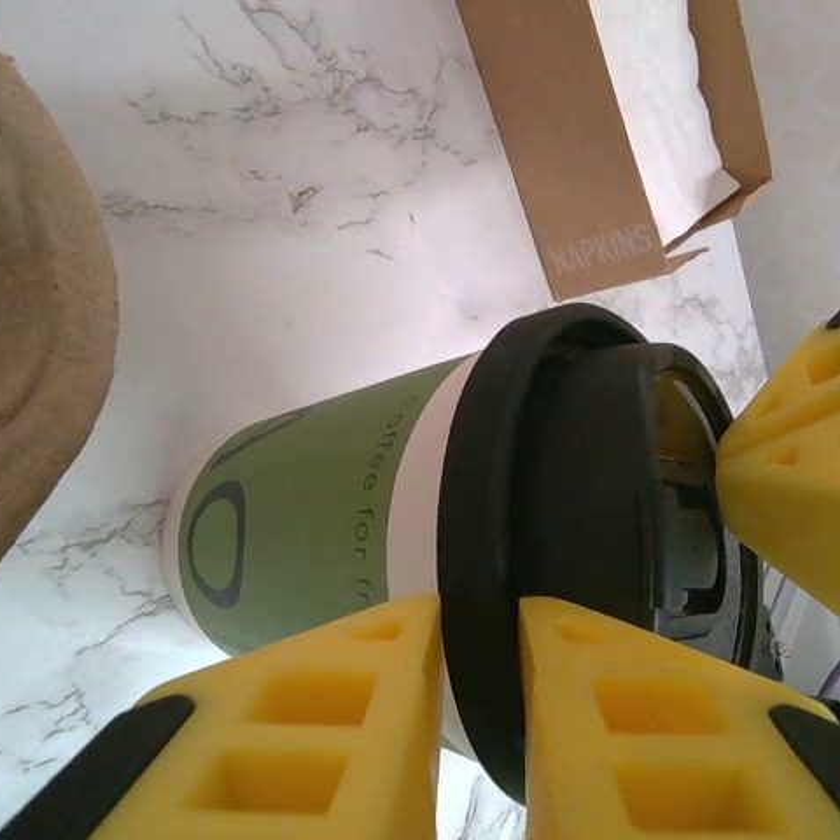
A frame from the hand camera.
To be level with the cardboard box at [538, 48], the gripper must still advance 24.2 cm.
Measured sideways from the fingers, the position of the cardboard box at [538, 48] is 2.0 cm right.
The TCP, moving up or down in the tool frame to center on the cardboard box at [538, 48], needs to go 6.7 cm up.
